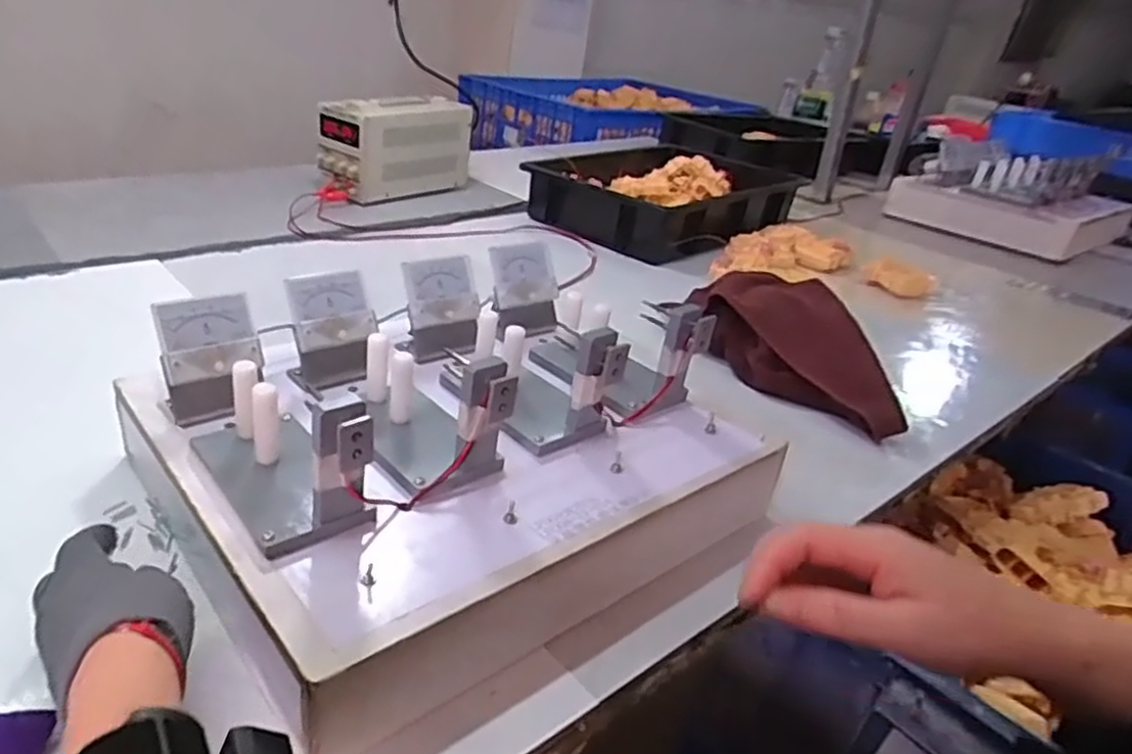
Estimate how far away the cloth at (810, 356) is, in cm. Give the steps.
Edges: (686, 298), (892, 385)
Physical span: about 24.3 cm
Span in pixels = sqrt((892 - 686)^2 + (385 - 298)^2) = 224 px
Focal length: about 720 px
Distance = focal length * physical span / span in pixels = 720 * 24.3 / 224 = 78.1 cm
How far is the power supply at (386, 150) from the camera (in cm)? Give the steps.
Edges: (317, 152), (469, 152)
Physical span: about 27.6 cm
Span in pixels = 469 - 317 = 152 px
Distance = focal length * physical span / span in pixels = 720 * 27.6 / 152 = 130.7 cm
